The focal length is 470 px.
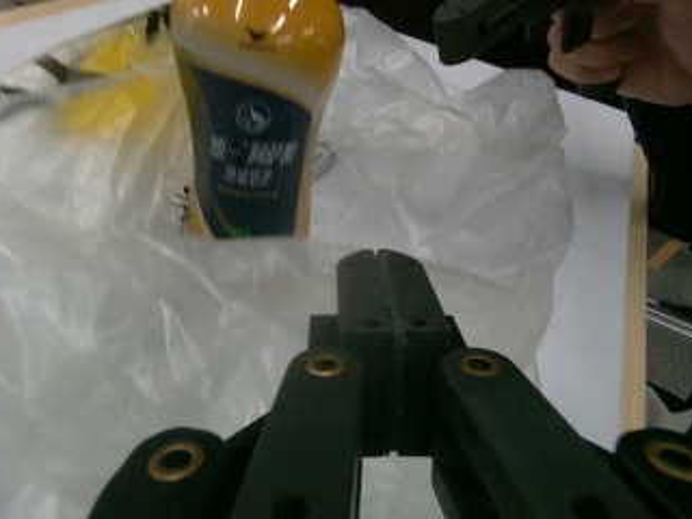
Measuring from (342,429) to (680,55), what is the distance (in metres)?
0.304

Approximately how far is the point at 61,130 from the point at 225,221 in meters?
0.156

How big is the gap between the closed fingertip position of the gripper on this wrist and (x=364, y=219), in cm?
18.4

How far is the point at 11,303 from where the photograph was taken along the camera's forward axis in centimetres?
19.8

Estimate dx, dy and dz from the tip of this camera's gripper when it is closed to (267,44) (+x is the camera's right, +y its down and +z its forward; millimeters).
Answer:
(-31, -74, 31)

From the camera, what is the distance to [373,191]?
1.027ft

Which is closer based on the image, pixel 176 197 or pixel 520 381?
pixel 520 381

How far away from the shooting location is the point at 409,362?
0.261ft

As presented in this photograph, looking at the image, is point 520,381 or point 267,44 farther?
point 267,44

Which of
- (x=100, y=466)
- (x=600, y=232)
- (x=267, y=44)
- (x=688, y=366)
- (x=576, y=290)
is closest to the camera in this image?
(x=267, y=44)

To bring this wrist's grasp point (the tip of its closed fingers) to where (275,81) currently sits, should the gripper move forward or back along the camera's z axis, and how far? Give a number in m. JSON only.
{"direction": "forward", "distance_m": 0.039}

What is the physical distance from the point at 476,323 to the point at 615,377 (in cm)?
7.7

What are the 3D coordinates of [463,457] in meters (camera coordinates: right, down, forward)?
(0.017, 0.029, 0.068)

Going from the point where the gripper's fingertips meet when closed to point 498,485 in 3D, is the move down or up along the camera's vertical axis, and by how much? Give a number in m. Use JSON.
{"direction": "down", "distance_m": 0.018}

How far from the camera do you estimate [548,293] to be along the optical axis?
0.284 m

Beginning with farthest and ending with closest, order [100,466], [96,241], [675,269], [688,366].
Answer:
[675,269], [688,366], [96,241], [100,466]

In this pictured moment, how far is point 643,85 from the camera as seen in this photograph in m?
0.285

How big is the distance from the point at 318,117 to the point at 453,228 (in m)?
0.150

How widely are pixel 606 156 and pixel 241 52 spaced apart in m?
0.390

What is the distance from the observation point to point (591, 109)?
497mm

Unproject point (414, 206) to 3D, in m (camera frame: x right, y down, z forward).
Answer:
(0.045, -0.035, 0.312)

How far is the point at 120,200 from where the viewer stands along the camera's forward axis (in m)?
0.250

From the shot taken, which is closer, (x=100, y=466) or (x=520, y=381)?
(x=520, y=381)

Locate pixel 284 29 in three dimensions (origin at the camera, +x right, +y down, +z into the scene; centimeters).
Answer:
(-1.9, -7.2, 14.5)

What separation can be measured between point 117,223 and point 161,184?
36mm

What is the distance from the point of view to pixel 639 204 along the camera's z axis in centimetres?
38.1

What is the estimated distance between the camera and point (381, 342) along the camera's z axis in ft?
0.265
